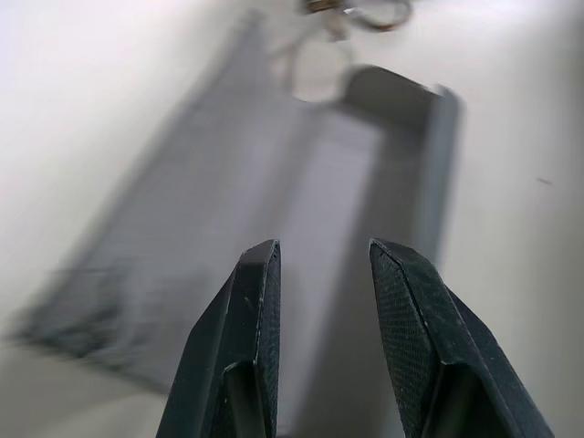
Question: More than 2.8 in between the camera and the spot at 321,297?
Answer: yes

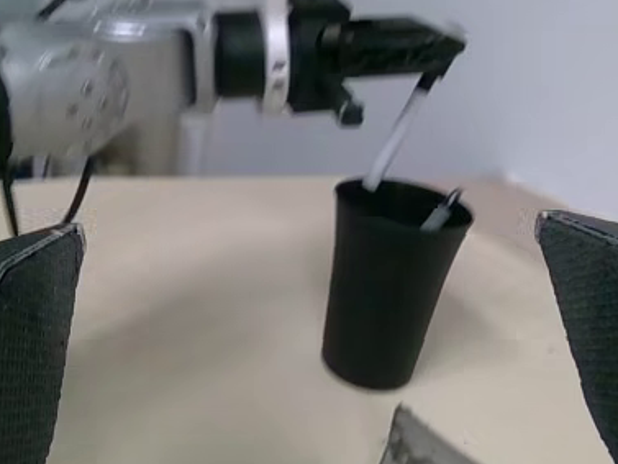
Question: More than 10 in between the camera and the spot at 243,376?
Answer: yes

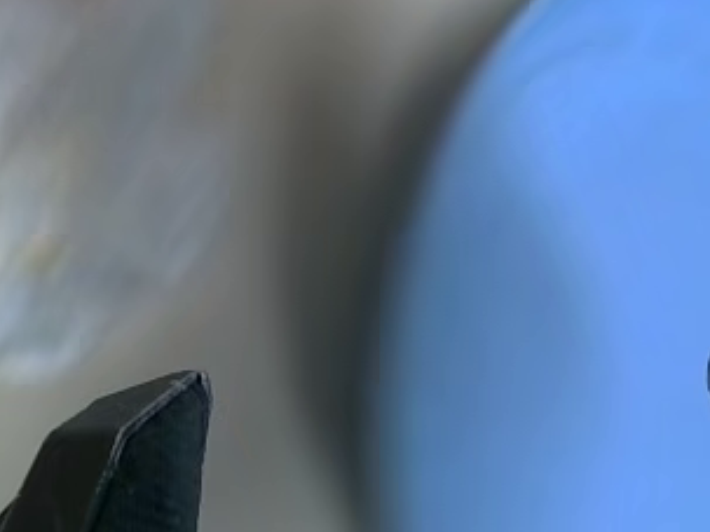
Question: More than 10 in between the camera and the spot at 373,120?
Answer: no

